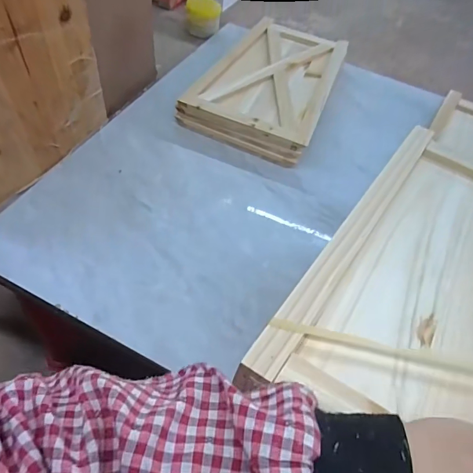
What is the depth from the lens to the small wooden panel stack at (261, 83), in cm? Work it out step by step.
Opposite edges: (180, 96), (307, 146)
Physical span across the line of sight ≈ 26.9 cm
Span in the image = sqrt((307 - 180)^2 + (146 - 96)^2) = 136 px
Focal length ≈ 410 px
Distance from the camera = focal length * physical span / span in the image = 410 * 26.9 / 136 = 81.1 cm
